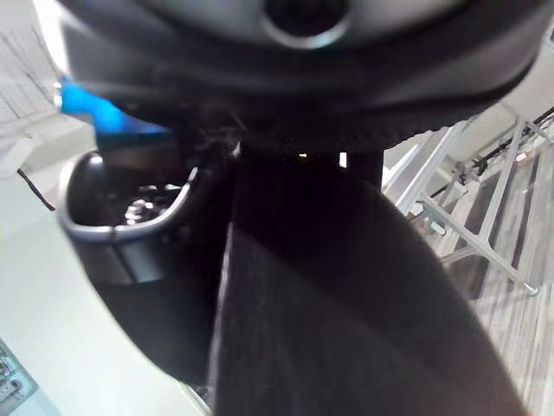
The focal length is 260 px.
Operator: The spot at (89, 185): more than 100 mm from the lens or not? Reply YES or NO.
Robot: NO
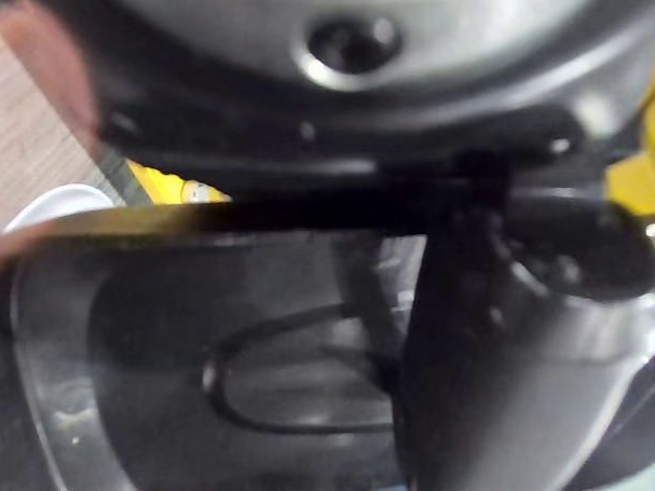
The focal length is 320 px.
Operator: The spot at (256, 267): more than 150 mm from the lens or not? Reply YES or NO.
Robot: NO
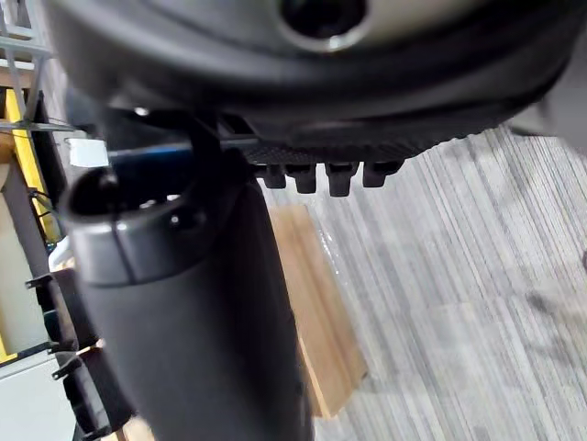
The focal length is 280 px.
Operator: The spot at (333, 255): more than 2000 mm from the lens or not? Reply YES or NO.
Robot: NO
